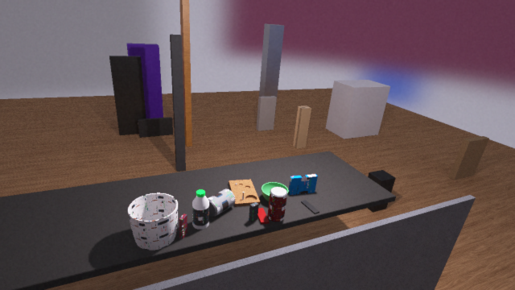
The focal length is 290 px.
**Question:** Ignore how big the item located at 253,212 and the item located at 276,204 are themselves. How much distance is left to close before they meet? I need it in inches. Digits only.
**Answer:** 1.7

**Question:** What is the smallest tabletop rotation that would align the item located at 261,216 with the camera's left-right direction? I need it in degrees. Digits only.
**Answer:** 75

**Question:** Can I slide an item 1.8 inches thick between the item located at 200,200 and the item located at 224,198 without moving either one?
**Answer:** No.

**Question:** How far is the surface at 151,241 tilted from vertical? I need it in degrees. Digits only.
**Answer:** 7

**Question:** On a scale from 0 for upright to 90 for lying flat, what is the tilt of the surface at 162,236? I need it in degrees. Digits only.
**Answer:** 6

